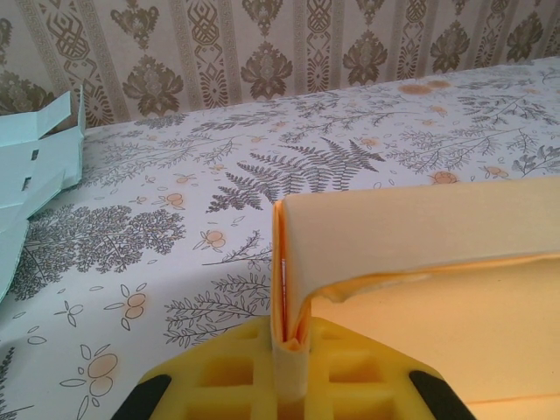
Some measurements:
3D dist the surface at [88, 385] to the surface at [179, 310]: 0.050 m.
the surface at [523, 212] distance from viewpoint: 0.069 m.
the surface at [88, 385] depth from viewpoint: 0.150 m.
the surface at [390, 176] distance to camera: 0.275 m.
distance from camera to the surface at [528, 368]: 0.123 m.
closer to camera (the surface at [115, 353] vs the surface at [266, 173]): The surface at [115, 353].
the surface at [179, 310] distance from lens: 0.180 m.
